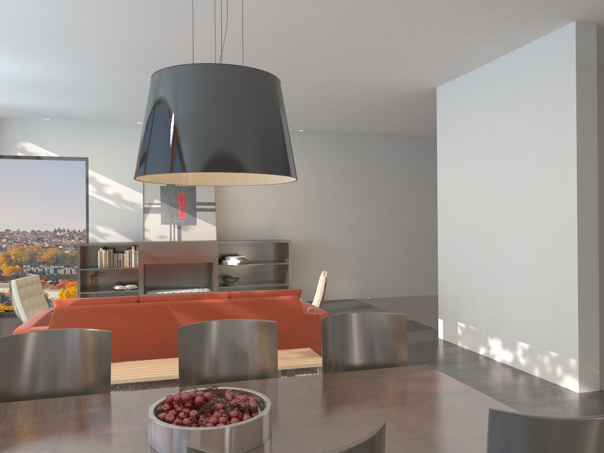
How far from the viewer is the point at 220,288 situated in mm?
9145

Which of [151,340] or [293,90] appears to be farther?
[293,90]

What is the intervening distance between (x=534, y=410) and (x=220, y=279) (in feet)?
19.9

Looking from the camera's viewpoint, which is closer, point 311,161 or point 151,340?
point 151,340

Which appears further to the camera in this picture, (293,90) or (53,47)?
(293,90)

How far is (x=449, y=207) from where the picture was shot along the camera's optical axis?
6.33 m

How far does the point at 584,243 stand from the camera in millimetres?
4444

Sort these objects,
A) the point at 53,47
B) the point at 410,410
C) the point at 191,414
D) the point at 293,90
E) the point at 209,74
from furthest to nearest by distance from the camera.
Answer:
the point at 293,90 → the point at 53,47 → the point at 410,410 → the point at 191,414 → the point at 209,74

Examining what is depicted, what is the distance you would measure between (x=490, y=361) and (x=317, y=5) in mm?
3888

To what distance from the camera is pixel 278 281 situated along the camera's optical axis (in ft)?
30.8

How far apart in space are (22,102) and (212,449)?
23.2 feet

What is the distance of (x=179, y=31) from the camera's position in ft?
15.1

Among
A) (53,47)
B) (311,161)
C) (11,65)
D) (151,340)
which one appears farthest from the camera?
(311,161)

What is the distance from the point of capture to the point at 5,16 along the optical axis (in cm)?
424

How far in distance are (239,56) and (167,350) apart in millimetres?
2950

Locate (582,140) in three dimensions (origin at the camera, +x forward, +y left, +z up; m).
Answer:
(4.44, -2.38, 0.69)

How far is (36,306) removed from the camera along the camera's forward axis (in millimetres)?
6249

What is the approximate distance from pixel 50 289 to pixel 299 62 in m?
5.85

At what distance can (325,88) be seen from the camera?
6.60m

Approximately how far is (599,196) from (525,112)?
1.57 m

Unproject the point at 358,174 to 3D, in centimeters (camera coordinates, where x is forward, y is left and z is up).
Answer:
(1004, -109, 91)

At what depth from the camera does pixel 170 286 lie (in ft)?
27.6

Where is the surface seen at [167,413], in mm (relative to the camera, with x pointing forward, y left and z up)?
(1833, 472, -670)
